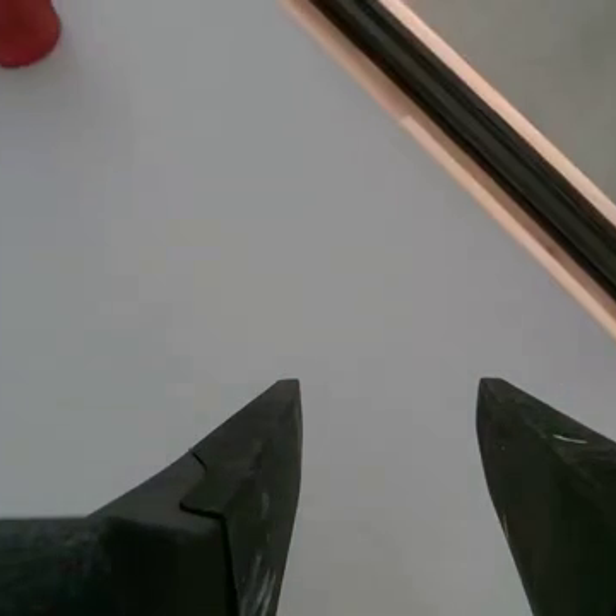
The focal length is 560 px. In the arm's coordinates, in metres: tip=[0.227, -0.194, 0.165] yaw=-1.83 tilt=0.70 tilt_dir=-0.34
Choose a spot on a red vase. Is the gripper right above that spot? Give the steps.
Red vase: pixel (9, 28)
Where the gripper would land: (335, 461)
Offset right in the image ≈ -0.177 m
Offset up in the image ≈ 0.220 m
Image right, in the arm's axes = (cos(yaw), sin(yaw)) = (cos(-1.83), sin(-1.83)) = (-0.256, -0.967)
Image up, in the arm's axes = (-sin(yaw), cos(yaw)) = (0.967, -0.256)
Move = offset right × image right + offset up × image up = -0.177 × (-0.256, -0.967) + 0.220 × (0.967, -0.256) = (0.258, 0.115) m
Target = tip + move = (0.227, -0.194) + (0.258, 0.115) = (0.485, -0.079) m
Length of the move = √(0.258² + 0.115²) = 0.282 m
Lined up (within 0.02 m)? 0.282 ≥ 0.02, so no
